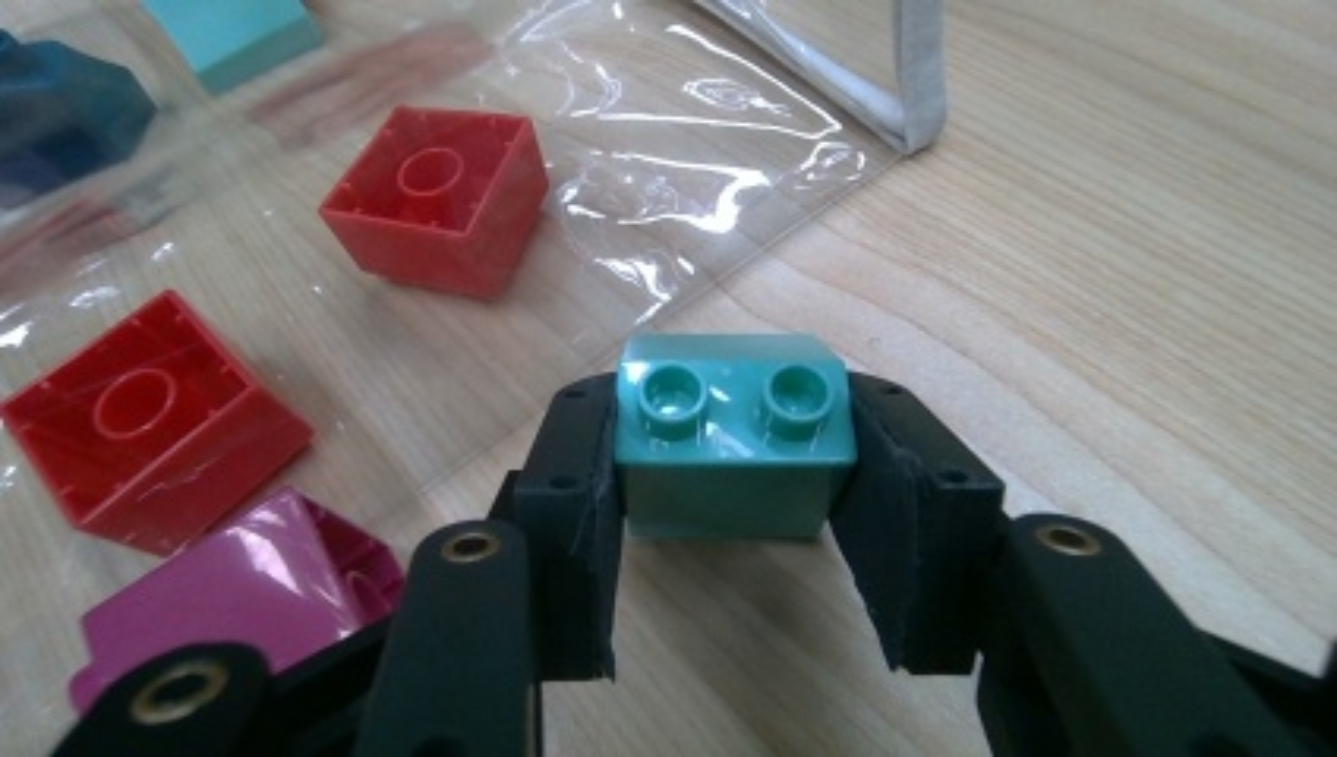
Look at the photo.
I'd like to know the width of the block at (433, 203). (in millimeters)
37 mm
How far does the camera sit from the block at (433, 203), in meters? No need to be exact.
0.13 m
